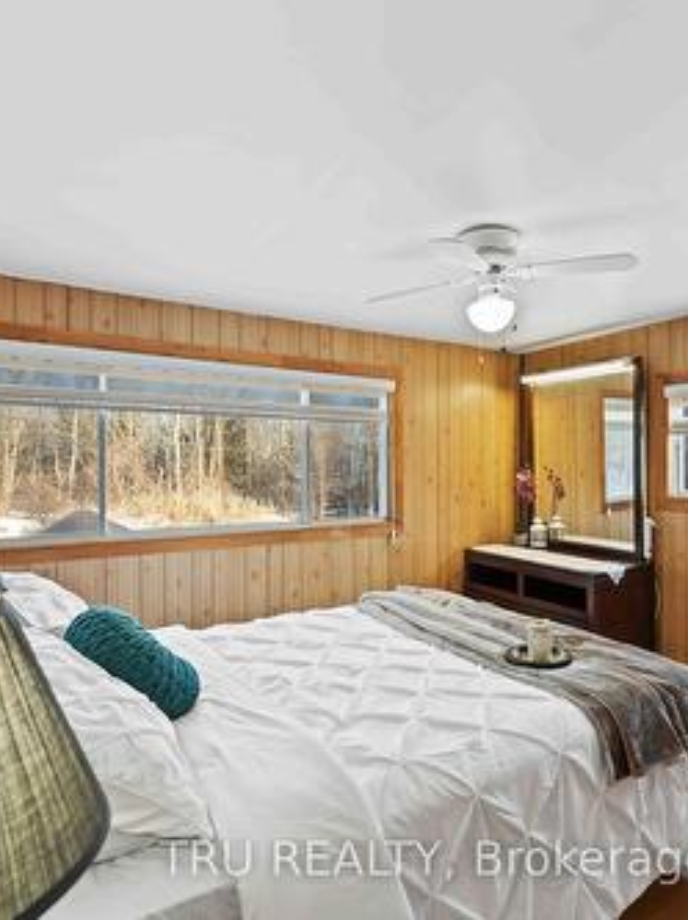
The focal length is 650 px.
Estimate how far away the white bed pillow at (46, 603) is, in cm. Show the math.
Edge pixels: (0, 576), (72, 621)
True span ≈ 33.6 cm
Apparent span = √((72 − 0)² + (621 − 576)²) = 85 px
Distance = focal length × true span / apparent span = 650 × 33.6 / 85 = 256.9 cm
